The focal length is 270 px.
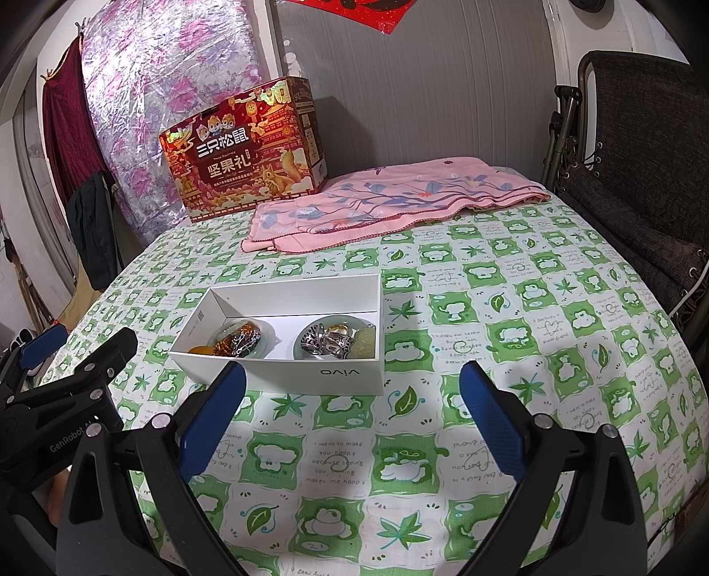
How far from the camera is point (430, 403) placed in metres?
0.18

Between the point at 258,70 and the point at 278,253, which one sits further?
the point at 258,70

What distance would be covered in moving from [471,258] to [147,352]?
1.363 ft

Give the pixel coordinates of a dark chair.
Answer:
(642, 155)

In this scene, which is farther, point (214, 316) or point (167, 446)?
point (214, 316)

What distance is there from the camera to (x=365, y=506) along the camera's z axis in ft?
0.42

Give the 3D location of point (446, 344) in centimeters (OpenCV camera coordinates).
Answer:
(7.9, 4.5, 21.6)

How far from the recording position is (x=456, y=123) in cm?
59.9

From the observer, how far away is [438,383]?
0.19 meters

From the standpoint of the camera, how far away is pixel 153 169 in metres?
0.67

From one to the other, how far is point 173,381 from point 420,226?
374 mm

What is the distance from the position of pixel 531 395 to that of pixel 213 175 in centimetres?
72.1

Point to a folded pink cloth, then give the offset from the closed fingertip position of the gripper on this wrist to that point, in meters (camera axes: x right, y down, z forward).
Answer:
(391,199), offset (0.066, -0.199, 0.331)

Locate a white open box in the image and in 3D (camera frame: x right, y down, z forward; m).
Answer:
(283,376), at (-0.051, 0.063, 0.188)

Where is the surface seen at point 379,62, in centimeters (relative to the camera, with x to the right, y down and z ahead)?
(7.0, -59.4, 52.3)

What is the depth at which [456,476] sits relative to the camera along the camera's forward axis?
13.2cm

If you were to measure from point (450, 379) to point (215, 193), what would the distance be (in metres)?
0.67

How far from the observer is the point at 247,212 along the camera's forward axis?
579 millimetres

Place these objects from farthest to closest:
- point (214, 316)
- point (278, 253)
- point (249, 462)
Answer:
1. point (278, 253)
2. point (214, 316)
3. point (249, 462)

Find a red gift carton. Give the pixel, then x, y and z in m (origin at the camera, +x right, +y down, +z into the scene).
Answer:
(243, 155), at (-0.246, -0.305, 0.527)

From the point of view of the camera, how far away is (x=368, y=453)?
0.515 feet
